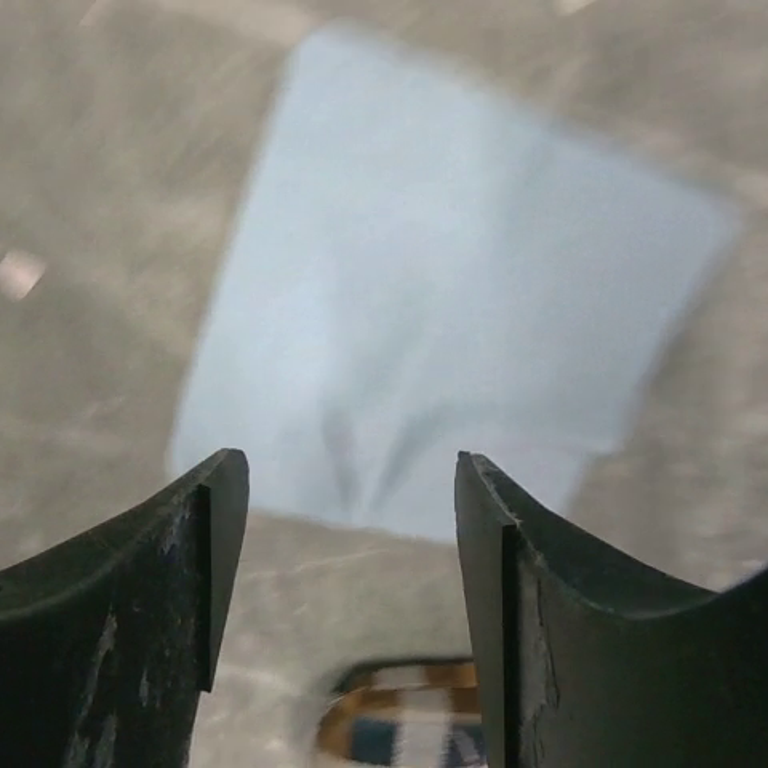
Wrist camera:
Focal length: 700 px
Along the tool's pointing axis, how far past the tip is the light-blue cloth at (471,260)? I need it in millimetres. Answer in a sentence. Moving straight along its axis, the tool tip reaches the level of the light-blue cloth at (471,260) after 70 mm.
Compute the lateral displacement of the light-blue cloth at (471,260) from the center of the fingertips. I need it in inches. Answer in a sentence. The off-center distance of the light-blue cloth at (471,260) from the gripper centerline is 1.3 in to the right.
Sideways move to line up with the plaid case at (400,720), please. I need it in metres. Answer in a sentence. Measured left/right from the fingertips, the plaid case at (400,720) sits 0.014 m to the right.
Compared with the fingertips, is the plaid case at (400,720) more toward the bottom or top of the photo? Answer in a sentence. The plaid case at (400,720) is nearer the bottom of the photo than the fingertips.
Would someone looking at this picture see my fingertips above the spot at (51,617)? Yes.
